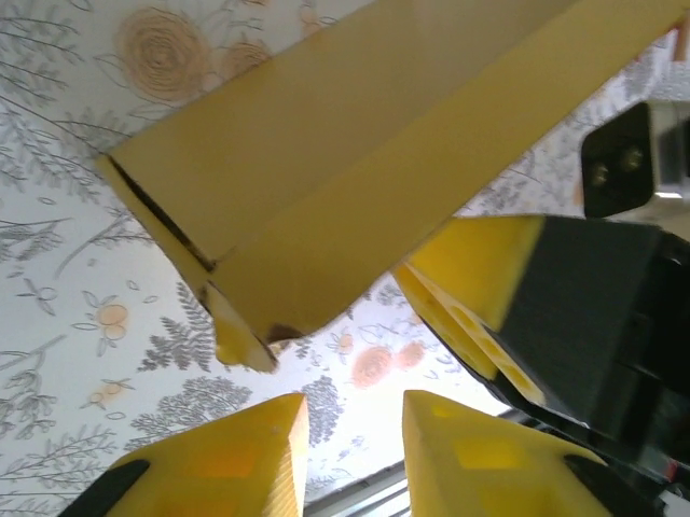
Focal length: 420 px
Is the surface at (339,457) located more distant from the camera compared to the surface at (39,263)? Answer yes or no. Yes
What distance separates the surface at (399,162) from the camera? 104 mm
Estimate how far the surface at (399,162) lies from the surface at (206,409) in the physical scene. 222 mm
